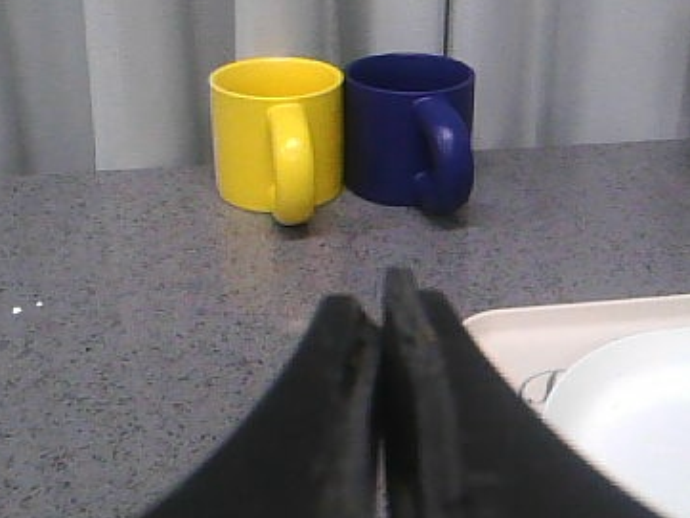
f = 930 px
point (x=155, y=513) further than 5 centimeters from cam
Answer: yes
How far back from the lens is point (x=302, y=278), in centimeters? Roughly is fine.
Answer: 54 centimeters
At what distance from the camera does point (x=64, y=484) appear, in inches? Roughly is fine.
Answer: 16 inches
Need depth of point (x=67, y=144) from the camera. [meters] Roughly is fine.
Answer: 0.71 meters
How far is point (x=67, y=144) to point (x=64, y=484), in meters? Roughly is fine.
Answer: 0.37 meters
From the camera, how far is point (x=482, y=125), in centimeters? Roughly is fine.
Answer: 70 centimeters
